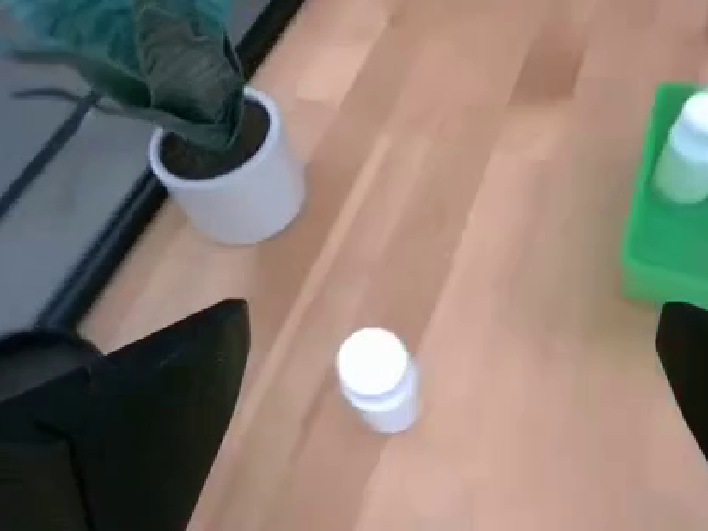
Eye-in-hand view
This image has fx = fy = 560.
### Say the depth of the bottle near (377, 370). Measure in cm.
approx. 28.2 cm

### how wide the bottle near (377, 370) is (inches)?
approx. 1.6 in

